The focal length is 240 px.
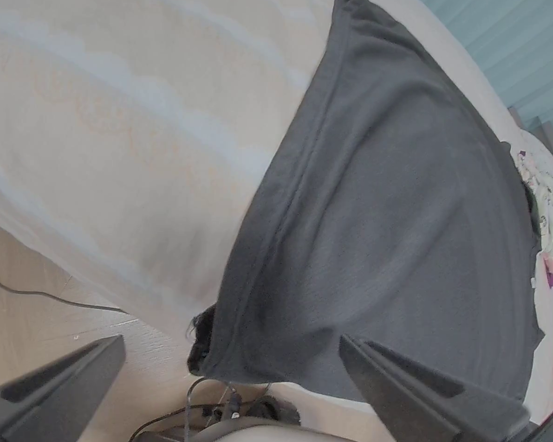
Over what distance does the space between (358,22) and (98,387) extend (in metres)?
0.35

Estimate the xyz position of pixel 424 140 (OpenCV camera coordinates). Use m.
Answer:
(0.128, -0.068, 0.189)

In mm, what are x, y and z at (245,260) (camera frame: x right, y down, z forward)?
(-13, 16, 98)

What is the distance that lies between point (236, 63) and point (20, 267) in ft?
1.83

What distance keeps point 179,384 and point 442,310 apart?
19.18 inches

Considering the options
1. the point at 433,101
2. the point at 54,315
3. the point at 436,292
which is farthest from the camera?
the point at 54,315

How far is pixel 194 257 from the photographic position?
0.300ft

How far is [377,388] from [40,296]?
1.842 ft

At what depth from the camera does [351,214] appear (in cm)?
12.8

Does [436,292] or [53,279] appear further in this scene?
[53,279]

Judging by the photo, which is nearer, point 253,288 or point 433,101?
point 253,288

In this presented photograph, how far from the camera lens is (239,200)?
0.326 ft

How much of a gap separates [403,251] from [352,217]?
4.3 cm

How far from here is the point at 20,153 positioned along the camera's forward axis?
64 mm

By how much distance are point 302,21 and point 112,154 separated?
183mm

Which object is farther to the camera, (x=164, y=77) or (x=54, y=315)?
(x=54, y=315)

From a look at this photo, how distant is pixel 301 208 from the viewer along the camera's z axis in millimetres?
112

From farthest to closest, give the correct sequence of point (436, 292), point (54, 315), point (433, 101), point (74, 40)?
1. point (54, 315)
2. point (433, 101)
3. point (436, 292)
4. point (74, 40)

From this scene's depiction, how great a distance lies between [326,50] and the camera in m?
0.16

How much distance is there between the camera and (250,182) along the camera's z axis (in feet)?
0.34

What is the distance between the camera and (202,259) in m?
0.09

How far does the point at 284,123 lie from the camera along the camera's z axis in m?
0.12

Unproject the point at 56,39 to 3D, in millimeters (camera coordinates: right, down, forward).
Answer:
(-101, -91, 67)
